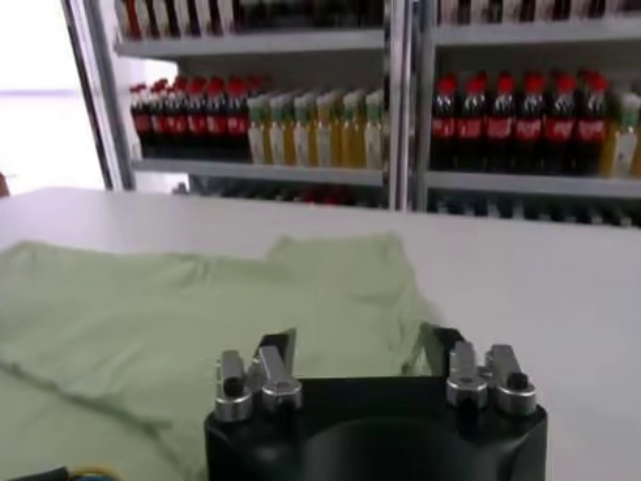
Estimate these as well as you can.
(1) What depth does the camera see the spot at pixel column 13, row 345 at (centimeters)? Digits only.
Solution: 40.7
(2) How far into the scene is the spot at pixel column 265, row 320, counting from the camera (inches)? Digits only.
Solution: 16.7
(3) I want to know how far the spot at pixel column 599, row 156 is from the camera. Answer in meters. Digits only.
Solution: 1.035
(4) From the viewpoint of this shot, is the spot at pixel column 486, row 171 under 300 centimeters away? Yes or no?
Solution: Yes.
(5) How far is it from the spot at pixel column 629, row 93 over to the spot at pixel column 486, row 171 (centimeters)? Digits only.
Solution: 37.6
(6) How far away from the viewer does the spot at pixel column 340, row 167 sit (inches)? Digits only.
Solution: 49.9
